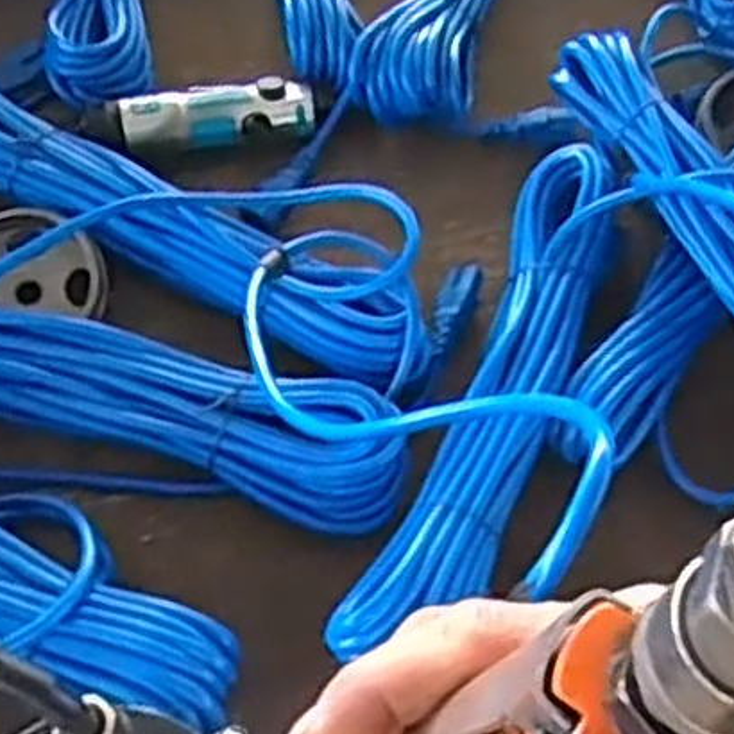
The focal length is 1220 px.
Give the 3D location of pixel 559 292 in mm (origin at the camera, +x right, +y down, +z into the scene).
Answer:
(110, -43, 692)

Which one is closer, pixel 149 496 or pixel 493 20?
pixel 149 496

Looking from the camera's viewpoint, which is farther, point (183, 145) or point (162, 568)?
point (183, 145)

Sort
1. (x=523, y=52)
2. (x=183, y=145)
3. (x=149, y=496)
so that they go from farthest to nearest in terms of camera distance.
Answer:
(x=523, y=52), (x=183, y=145), (x=149, y=496)

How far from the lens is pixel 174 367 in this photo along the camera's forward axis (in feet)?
2.166

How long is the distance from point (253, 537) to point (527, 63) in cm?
41.1

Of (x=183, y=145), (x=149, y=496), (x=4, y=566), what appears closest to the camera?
(x=4, y=566)

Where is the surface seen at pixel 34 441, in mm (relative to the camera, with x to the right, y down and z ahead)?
(-189, 42, 709)

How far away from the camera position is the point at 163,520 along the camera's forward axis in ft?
2.179

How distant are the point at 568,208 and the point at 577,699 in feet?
1.833

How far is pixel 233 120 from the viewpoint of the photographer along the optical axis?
2.576 feet

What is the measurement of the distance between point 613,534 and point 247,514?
0.210 m

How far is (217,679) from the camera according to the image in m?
0.579

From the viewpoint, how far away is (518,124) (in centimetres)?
80.8

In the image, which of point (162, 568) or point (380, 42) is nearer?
point (162, 568)

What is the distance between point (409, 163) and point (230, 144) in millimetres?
122

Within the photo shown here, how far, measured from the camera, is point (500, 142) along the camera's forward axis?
2.670 feet

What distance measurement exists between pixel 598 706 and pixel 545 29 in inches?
29.65

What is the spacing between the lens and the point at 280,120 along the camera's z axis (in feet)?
2.592

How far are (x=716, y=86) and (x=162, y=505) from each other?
18.14 inches

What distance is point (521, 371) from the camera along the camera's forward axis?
0.679m

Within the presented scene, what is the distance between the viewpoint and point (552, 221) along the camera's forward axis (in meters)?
0.716

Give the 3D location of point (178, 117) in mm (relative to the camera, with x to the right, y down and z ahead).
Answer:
(-121, -160, 778)
